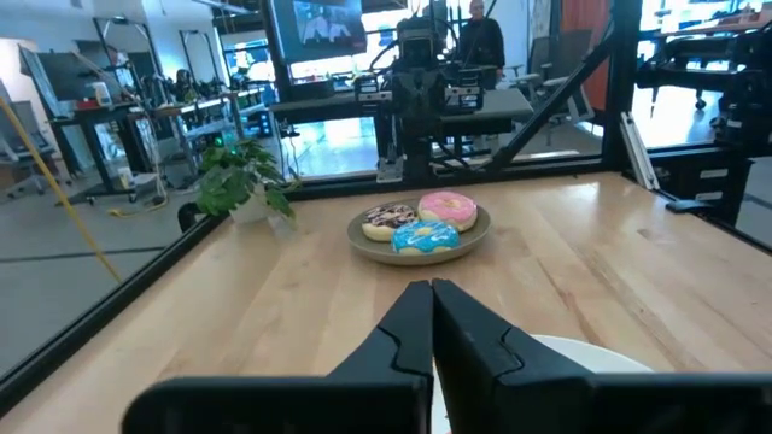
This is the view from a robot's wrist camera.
### teleop check: sideways distance from claw to the grey plate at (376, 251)? Answer in centimetres. A rough figure will do.
Best guess: 3 centimetres left.

### from the fingertips, is the pink-white sprinkled donut under 100 centimetres away
yes

### Robot self-check: advance 20 centimetres in gripper direction; still short of the grey plate?
yes

